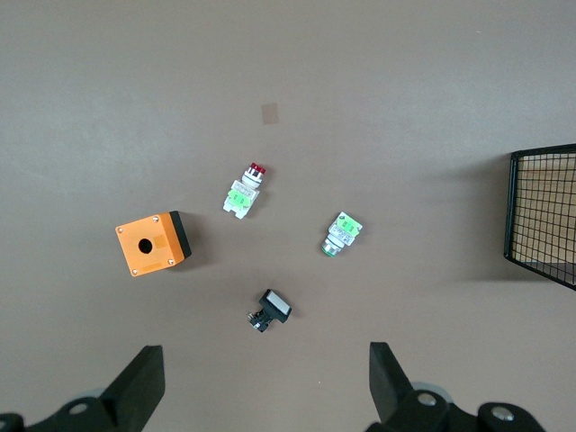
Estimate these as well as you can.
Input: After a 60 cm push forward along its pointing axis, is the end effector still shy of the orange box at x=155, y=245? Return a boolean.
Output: false
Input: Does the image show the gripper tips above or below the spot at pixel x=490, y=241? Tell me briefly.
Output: The gripper tips appear below the spot at pixel x=490, y=241 in the image.
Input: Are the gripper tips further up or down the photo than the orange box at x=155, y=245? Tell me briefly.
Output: In the photo, the gripper tips appear further down.
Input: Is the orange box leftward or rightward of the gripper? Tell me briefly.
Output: Going by the photo, left.
